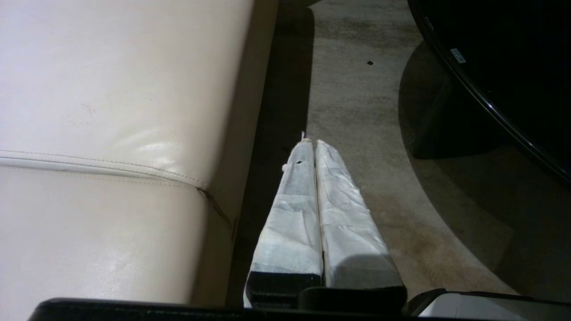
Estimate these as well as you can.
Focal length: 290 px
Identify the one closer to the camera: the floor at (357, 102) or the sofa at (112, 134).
the sofa

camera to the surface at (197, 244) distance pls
29.2 cm

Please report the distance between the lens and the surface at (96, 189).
29.7 cm

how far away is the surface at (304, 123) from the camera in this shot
84.1 cm

